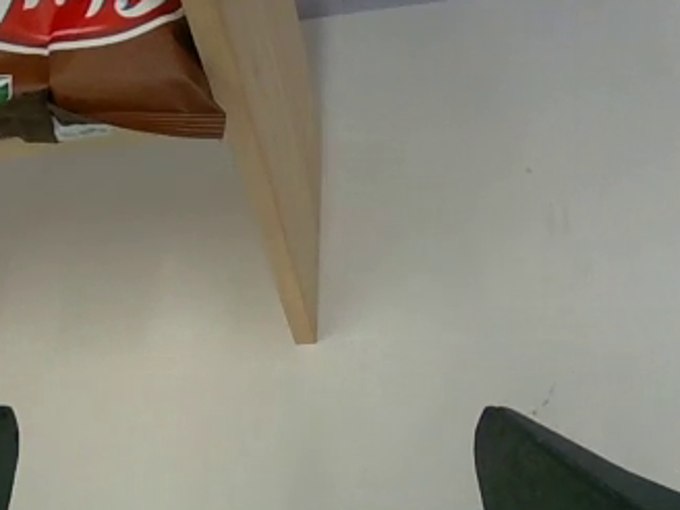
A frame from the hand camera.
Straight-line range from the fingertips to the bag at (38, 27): 0.281m.
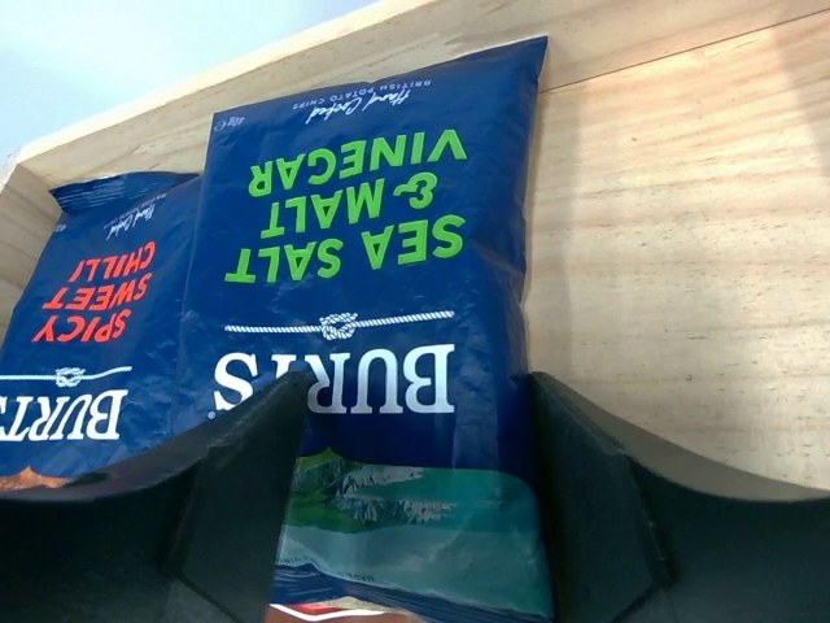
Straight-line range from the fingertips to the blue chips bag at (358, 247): 0.044m.
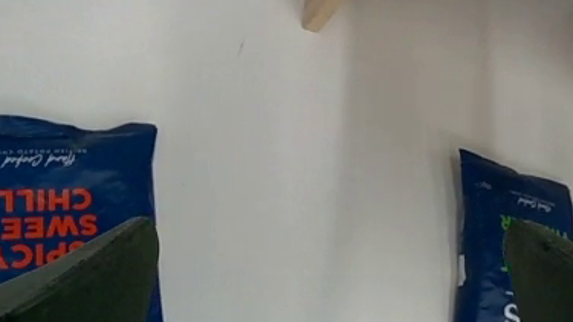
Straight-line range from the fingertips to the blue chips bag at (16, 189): 0.266m.
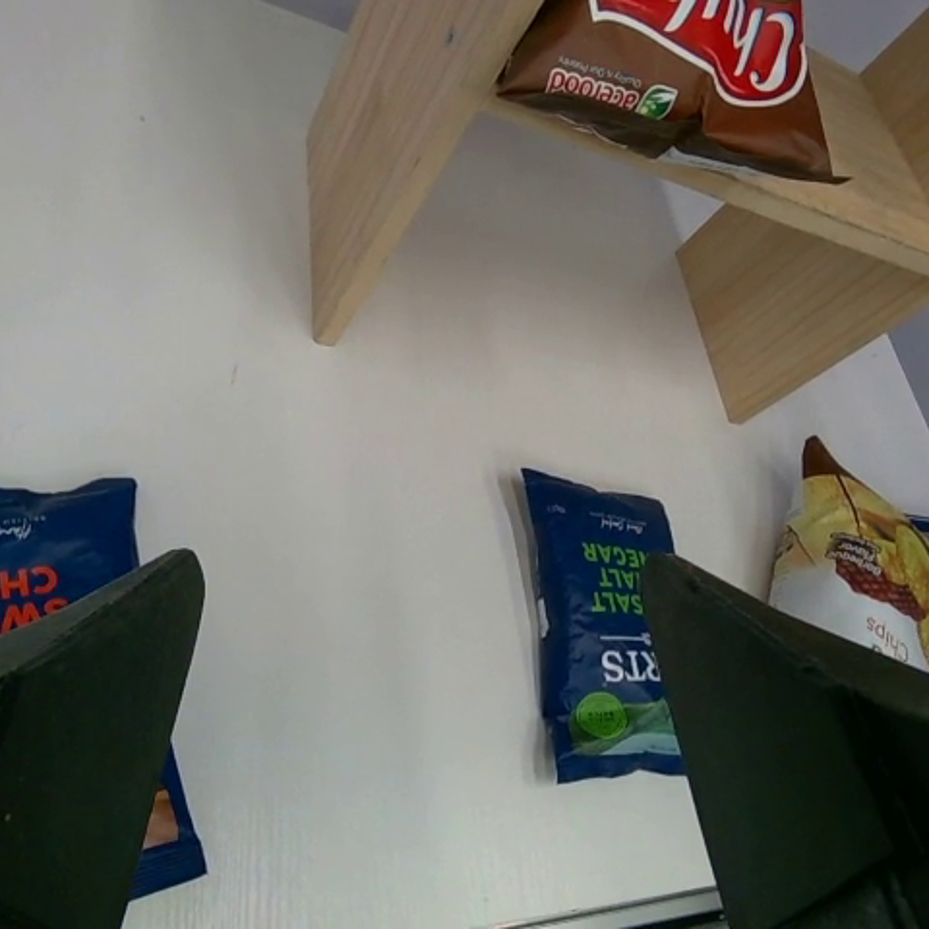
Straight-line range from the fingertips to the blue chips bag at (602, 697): 0.338m.
